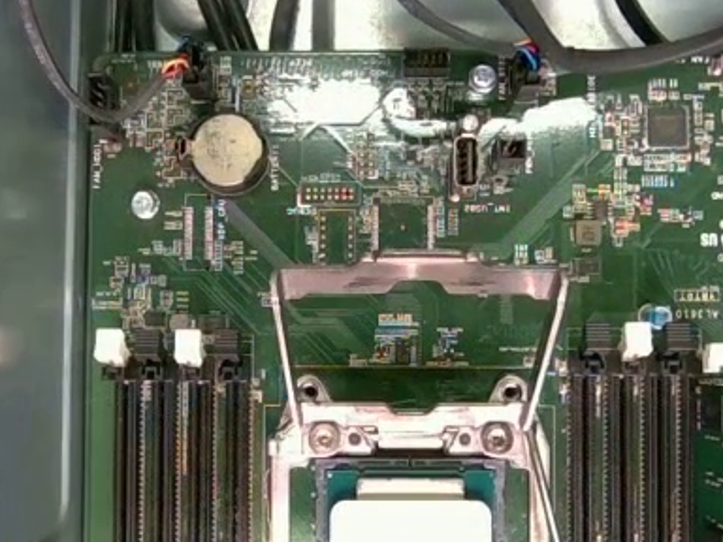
- dist the round coin battery at pixel (x=224, y=151) to the cpu cover at pixel (x=415, y=271): 6.2 cm
- the round coin battery est. width: 2.3 cm
- distance camera to the round coin battery: 20.4 cm
